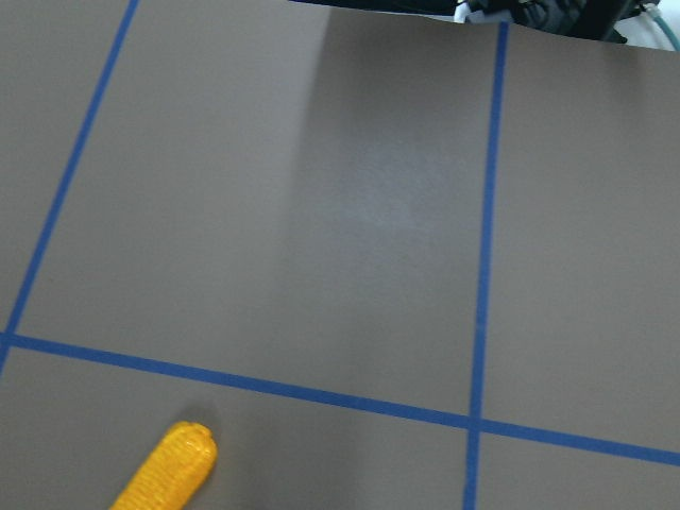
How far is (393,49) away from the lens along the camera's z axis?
495mm

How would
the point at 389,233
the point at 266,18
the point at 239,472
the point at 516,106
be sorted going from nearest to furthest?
1. the point at 239,472
2. the point at 389,233
3. the point at 516,106
4. the point at 266,18

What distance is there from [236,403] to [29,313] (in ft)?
0.677

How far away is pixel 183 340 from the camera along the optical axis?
1.378ft

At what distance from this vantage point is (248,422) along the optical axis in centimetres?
39.6

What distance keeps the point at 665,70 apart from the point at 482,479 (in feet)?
1.368

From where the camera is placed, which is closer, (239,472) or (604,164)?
(239,472)

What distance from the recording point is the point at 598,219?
43.1 centimetres

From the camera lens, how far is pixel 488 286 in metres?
0.419

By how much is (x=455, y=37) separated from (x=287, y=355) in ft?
1.161

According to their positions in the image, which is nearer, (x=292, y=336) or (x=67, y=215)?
(x=292, y=336)

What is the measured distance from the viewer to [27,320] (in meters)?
0.433

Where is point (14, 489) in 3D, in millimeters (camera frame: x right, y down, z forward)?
(-262, 190, 391)

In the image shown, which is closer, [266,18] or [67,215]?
[67,215]

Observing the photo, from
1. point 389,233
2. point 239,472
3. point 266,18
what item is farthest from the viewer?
point 266,18

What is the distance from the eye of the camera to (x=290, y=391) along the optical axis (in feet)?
1.316

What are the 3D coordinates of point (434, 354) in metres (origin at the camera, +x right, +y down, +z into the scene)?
(0.077, 0.083, 0.405)

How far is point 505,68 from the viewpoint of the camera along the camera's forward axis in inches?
18.94

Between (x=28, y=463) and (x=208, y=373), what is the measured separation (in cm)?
16.1

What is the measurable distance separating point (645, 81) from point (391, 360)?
1.190 feet

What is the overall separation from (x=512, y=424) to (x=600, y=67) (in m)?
0.349

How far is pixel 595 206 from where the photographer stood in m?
0.435

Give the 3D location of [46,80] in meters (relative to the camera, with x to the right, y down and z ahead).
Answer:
(-0.307, -0.181, 0.509)
